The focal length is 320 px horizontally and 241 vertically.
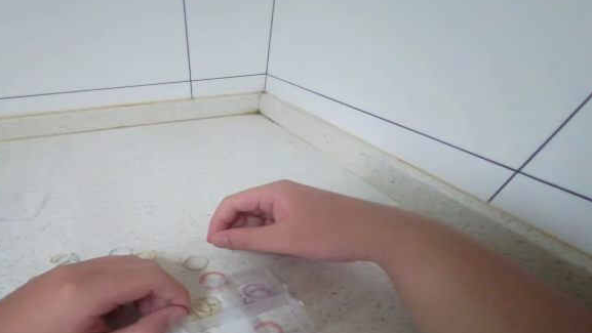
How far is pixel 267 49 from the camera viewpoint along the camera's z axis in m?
0.60

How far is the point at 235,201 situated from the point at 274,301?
0.332 ft

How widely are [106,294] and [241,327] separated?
10.2 cm

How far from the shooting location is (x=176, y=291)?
0.538 ft

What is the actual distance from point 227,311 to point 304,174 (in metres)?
0.25

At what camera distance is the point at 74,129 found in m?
0.48

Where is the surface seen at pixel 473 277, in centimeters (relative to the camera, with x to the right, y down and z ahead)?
(8.8, 7.6, 18.3)

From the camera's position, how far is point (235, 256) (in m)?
0.26

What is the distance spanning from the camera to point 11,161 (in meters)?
0.38

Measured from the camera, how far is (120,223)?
0.28m

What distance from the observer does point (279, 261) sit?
0.26 meters

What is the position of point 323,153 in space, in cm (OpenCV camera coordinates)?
(3.2, -2.0, 46.6)

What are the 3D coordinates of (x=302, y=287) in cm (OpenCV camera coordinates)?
(0.8, 12.1, 23.6)

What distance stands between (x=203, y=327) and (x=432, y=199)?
25.5cm

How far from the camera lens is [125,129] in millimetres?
520

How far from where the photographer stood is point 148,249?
0.817 ft

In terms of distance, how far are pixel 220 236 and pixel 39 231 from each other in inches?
7.72
